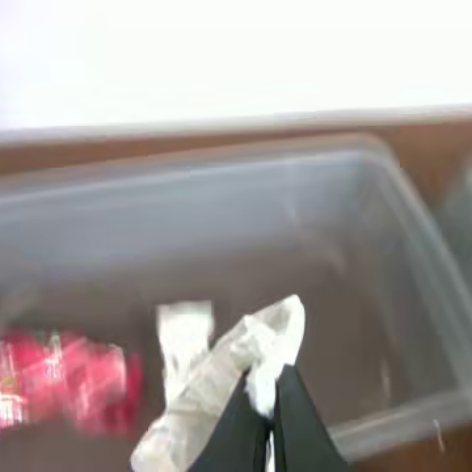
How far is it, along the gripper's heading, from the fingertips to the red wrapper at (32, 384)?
About 12.0 cm, forward only.
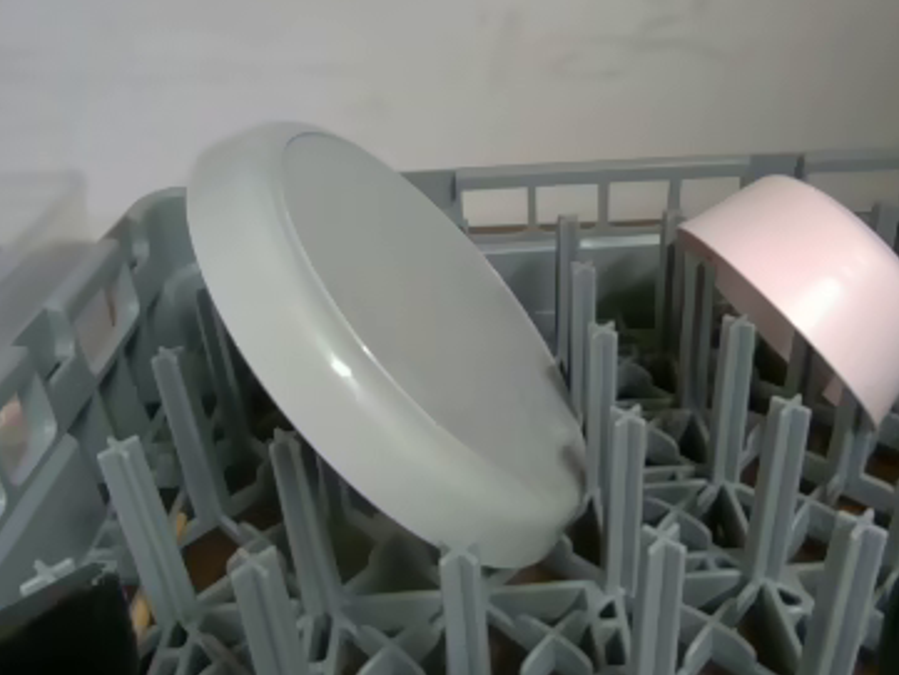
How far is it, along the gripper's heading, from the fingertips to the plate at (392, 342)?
About 14.1 cm, forward only.
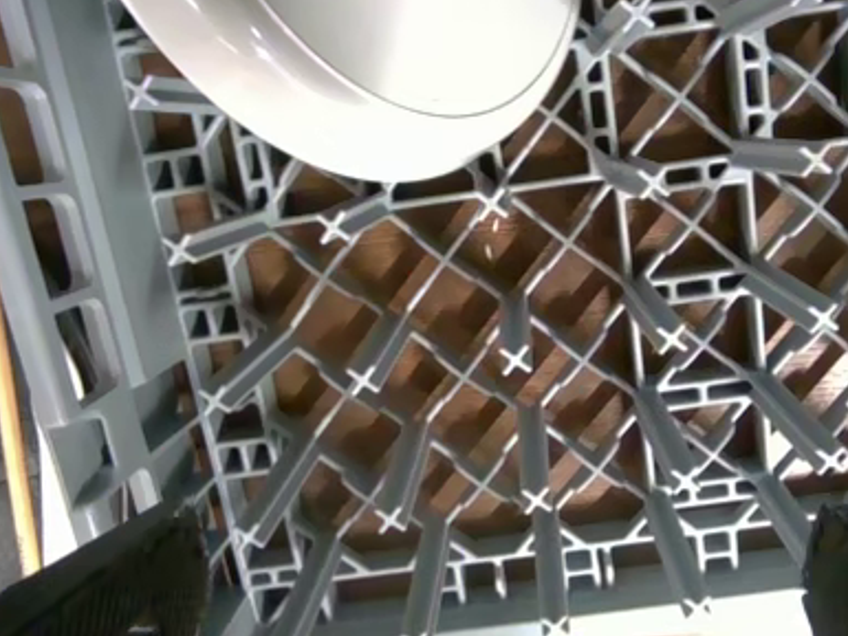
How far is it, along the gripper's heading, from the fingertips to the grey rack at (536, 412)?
About 20.1 cm, forward only.
